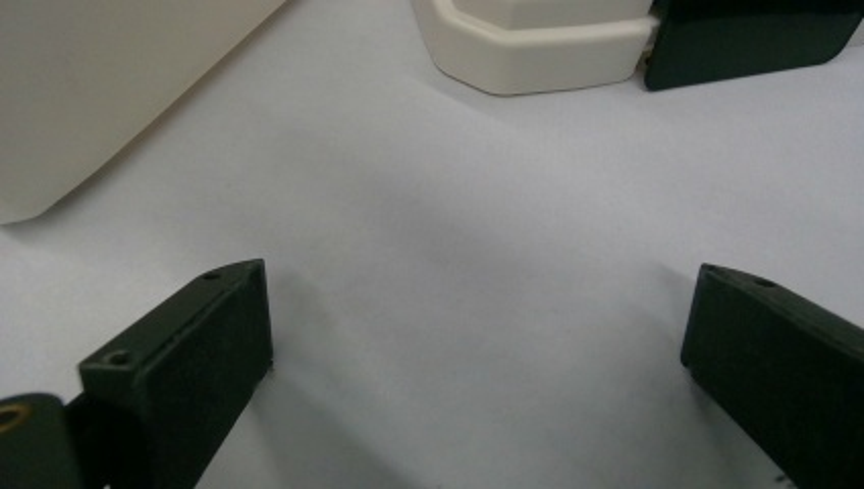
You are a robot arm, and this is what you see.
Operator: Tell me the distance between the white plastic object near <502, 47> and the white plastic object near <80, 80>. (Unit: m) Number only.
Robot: 0.103
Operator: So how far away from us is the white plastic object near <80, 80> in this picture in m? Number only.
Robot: 0.101
